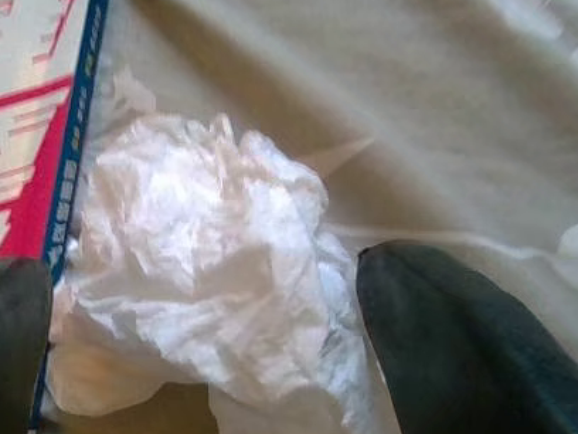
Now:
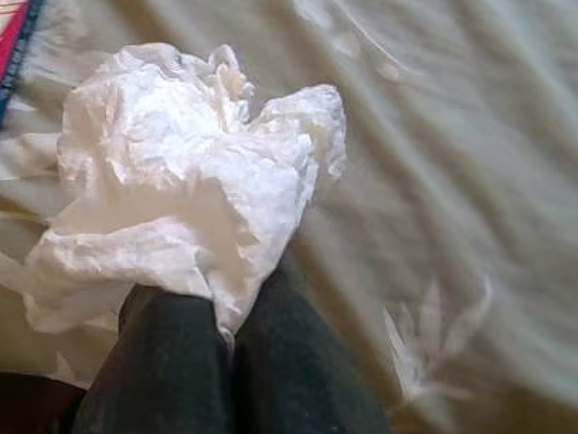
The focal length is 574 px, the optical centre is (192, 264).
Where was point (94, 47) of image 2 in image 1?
hidden
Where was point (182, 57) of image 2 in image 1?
moved
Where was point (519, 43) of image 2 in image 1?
out of view
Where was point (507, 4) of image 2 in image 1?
out of view
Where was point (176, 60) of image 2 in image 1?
moved
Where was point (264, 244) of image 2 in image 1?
moved
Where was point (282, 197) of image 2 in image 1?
moved
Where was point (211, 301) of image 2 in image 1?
moved
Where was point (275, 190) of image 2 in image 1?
moved
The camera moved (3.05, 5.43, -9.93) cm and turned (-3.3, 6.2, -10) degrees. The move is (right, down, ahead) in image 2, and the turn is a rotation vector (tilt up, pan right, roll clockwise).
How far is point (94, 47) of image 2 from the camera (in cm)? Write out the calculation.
Match in image 1: hidden, so can't triangulate
Depth by eye ≈ 25.1 cm
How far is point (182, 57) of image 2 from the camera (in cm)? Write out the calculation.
Match in image 1: it moved, so can't triangulate
Depth by eye ≈ 12.4 cm
